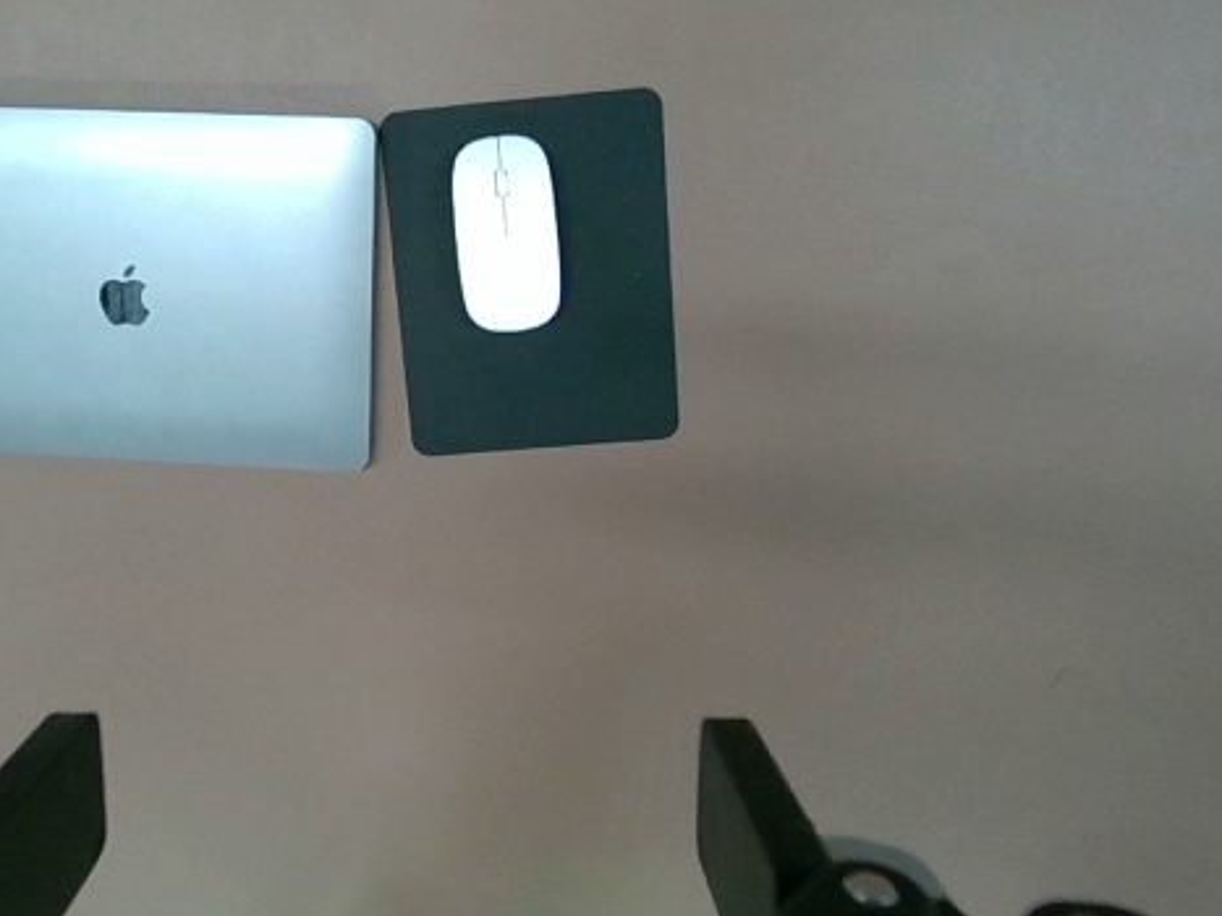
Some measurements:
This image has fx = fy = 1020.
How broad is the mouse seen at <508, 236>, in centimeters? Approx. 6.0 cm
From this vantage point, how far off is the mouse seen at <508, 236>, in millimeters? Approx. 597 mm
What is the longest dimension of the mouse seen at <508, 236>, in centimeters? Approx. 11.3 cm
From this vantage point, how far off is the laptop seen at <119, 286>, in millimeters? Approx. 611 mm
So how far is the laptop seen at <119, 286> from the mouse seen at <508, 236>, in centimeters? Approx. 23.6 cm
